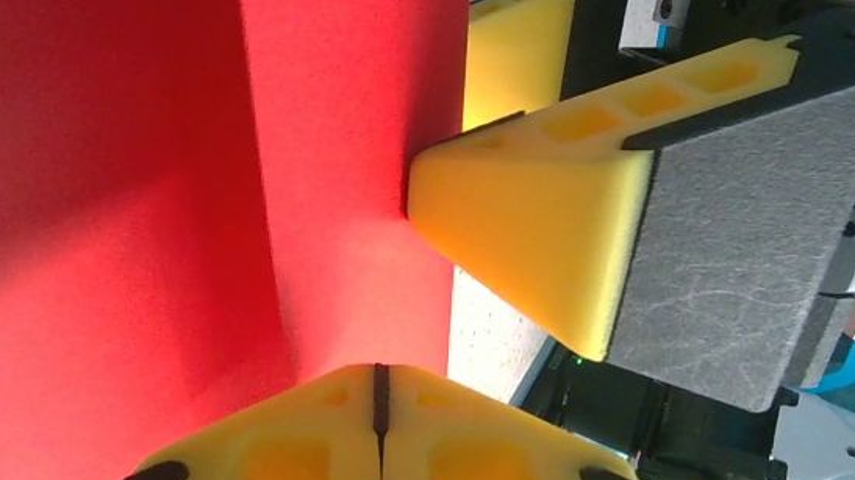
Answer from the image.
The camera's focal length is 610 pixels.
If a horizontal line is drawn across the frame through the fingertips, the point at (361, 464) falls below it.
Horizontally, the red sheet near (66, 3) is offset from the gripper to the left.
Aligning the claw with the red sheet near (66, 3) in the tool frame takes 3.9 cm left and 5.8 cm up.
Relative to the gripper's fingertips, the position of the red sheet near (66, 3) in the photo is higher.
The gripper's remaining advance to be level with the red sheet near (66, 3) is 0.8 cm.
